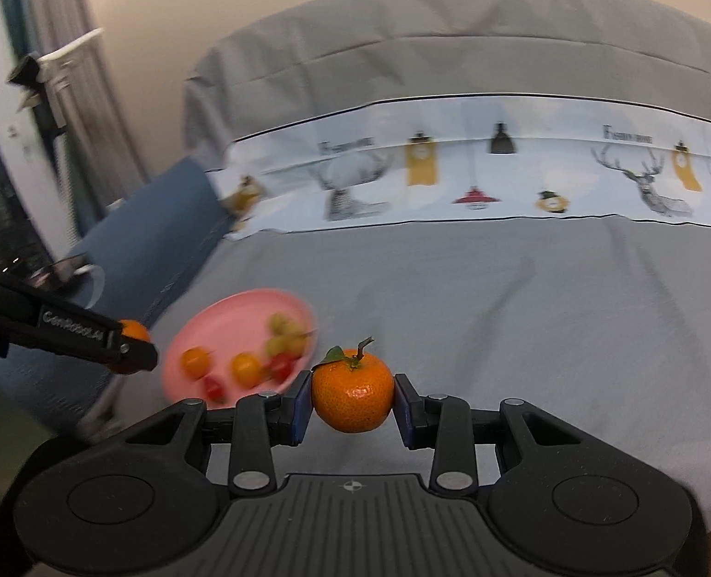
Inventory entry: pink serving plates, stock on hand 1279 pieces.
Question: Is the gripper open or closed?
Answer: The gripper is closed on an orange fruit.

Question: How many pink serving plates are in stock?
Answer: There are 1279 pieces in stock.

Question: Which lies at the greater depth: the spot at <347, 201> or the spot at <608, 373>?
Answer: spot at <347, 201>

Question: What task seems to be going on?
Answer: Fruit appears to be getting picked up from or placed on a pink plate.

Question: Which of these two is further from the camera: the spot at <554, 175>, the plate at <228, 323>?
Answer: spot at <554, 175>

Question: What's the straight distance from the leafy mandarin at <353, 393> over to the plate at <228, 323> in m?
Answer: 0.37

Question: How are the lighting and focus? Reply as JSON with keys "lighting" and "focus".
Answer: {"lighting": "dim indoor", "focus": "sharp near the gripper, blurry in the background"}

